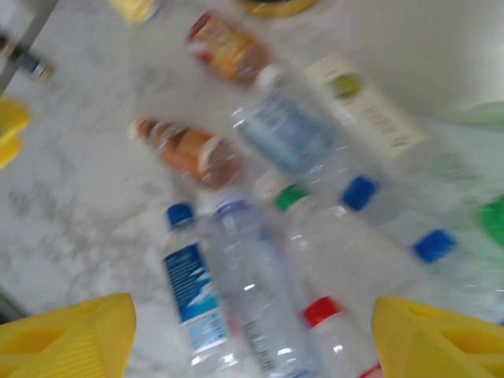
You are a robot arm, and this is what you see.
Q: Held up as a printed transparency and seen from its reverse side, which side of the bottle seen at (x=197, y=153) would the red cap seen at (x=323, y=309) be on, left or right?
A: left
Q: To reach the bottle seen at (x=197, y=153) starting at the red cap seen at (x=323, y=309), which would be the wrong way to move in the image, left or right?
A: right
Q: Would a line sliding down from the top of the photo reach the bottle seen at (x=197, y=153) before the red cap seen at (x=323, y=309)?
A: yes
